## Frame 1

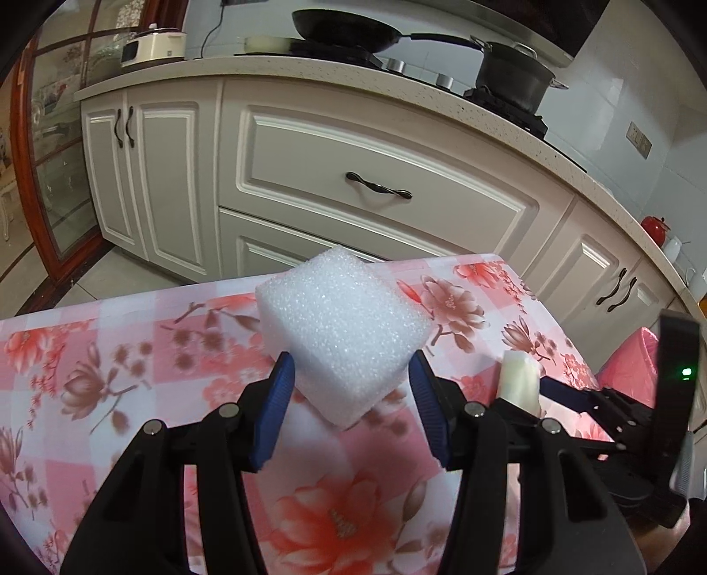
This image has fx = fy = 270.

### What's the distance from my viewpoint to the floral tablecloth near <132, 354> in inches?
5.8 inches.

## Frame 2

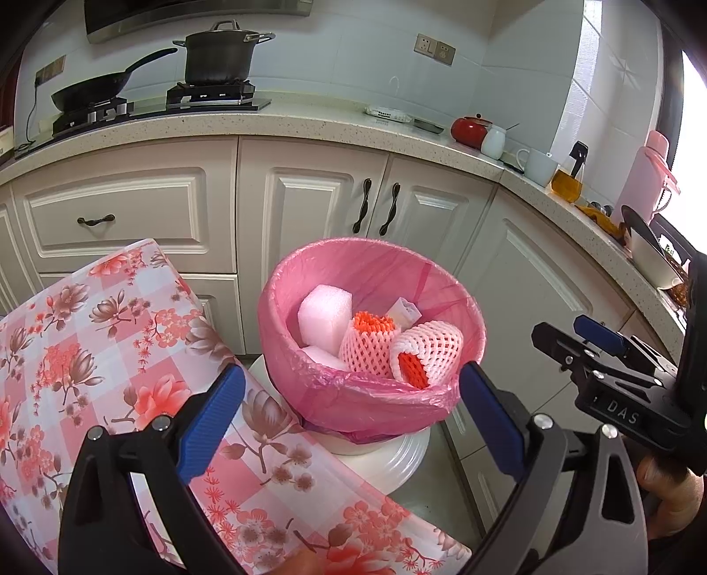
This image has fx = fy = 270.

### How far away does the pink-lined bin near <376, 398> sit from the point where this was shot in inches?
7.4 inches.

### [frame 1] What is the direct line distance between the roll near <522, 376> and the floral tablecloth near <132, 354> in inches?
12.2 inches.

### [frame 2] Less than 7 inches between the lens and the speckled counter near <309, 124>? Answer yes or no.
No.

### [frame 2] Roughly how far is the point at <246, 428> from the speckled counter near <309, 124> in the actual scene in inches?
17.7 inches.

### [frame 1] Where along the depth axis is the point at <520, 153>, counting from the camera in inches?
14.1 inches.

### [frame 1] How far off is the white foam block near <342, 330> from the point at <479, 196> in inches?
18.0 inches.

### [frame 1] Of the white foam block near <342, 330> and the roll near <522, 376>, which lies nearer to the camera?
The white foam block.

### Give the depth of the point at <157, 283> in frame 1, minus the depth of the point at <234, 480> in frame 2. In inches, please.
29.1 inches.

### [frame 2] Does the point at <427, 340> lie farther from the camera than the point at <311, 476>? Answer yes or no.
Yes.

